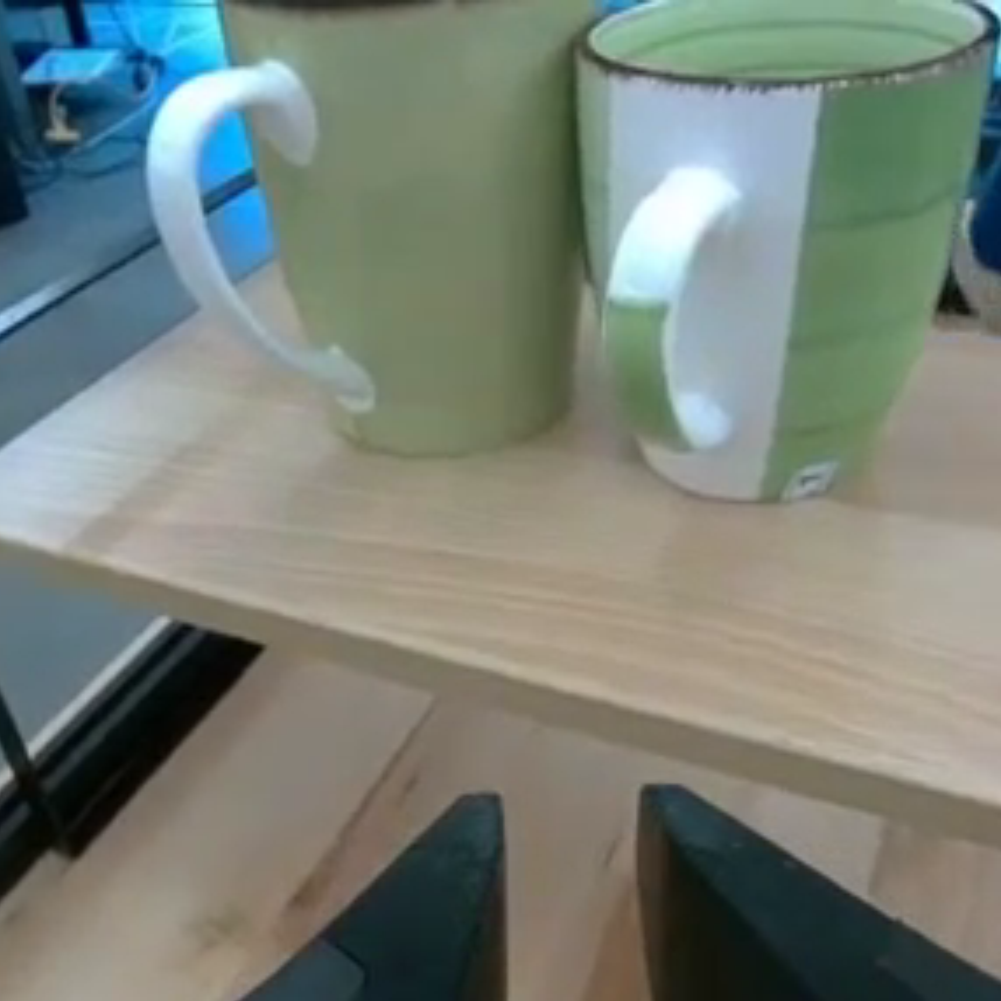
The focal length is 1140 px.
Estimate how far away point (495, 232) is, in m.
0.272
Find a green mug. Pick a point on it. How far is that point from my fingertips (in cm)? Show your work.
Where the fingertips would meet: at (564, 841), depth ≈ 11.0 cm
Green mug: at (799, 229), depth ≈ 22.7 cm
Ahead = object depth − fingertip depth = 22.7 − 11.0 = 11.7 cm
Right of the fingertips ≈ 5.8 cm
Down from the fingertips ≈ -10.2 cm
Total distance = √(ahead² + right² + down²) = √(11.7² + 5.8² + (-10.2)²) = 16.6 cm
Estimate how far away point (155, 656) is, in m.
0.457
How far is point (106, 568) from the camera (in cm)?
28.8
